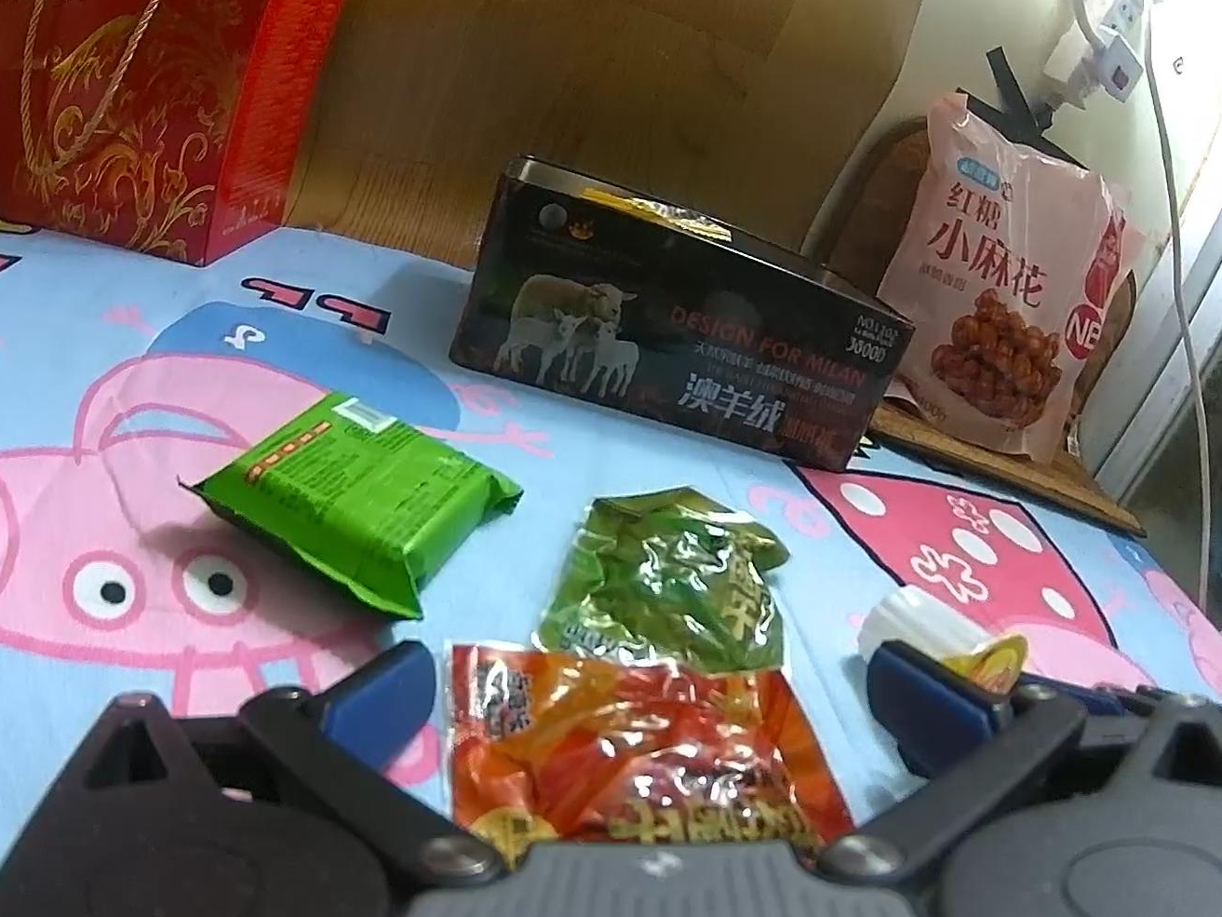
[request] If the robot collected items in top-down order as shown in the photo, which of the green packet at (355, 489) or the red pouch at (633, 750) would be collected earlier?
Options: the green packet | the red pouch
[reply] the green packet
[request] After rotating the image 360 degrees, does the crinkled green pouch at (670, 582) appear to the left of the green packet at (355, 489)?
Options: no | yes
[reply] no
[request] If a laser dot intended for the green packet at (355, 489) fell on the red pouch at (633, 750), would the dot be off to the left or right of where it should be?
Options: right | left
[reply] right
